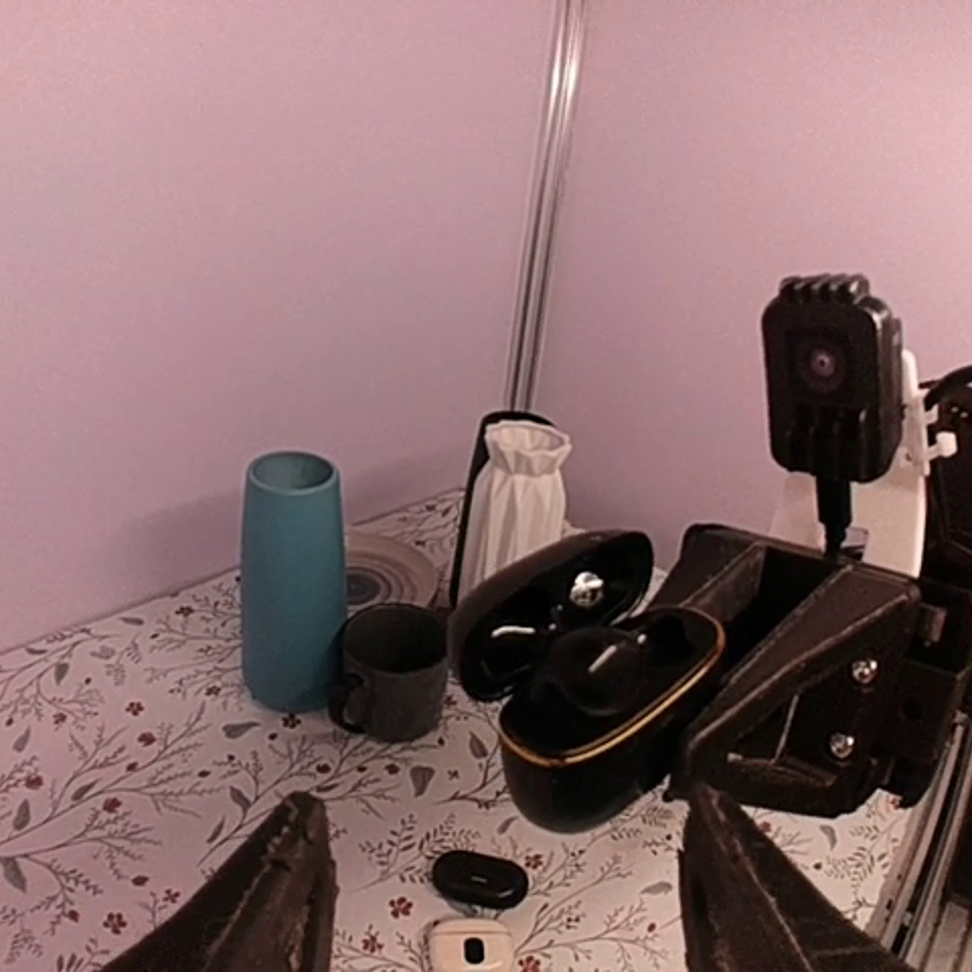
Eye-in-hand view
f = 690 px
<question>Is the open case located at (604,709) beyond a 1 cm straight-line reach from the fingertips of the gripper? Return a boolean.</question>
<answer>True</answer>
<question>Which direction, right or left, would a robot push the teal vase to get it to the open case located at (604,709)?</question>
<answer>right</answer>
<question>Would the fingertips overshoot the level of the teal vase were the gripper moved 58 cm forward along its axis? Return a boolean.</question>
<answer>True</answer>
